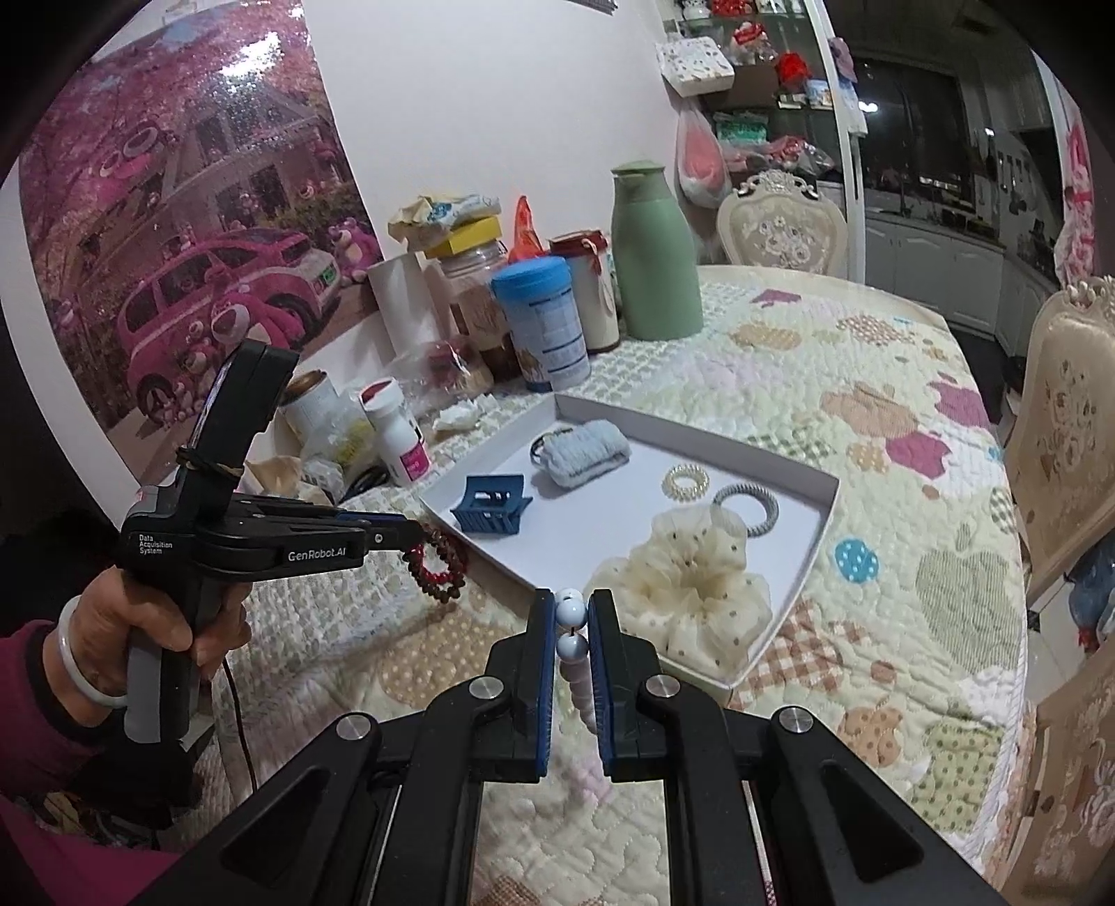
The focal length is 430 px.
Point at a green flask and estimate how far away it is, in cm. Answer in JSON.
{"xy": [652, 240], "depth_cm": 54.0}
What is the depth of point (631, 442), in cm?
45.3
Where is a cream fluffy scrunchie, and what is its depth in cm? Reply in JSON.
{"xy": [687, 592], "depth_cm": 27.6}
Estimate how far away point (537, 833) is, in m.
0.199
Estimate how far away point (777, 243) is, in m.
1.208
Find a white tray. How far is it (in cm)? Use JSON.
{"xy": [571, 530], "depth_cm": 37.9}
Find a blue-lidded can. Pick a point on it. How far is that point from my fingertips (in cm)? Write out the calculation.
Where the fingertips would meet: pixel (564, 613), depth ≈ 12.9 cm
Blue-lidded can: pixel (532, 290), depth ≈ 49.2 cm
Forward = object depth − fingertip depth = 49.2 − 12.9 = 36.3 cm
Right of the fingertips ≈ -3.7 cm
Down from the fingertips ≈ -29.0 cm
Total distance = √(forward² + right² + down²) = √(36.3² + (-3.7)² + (-29.0)²) = 46.6 cm
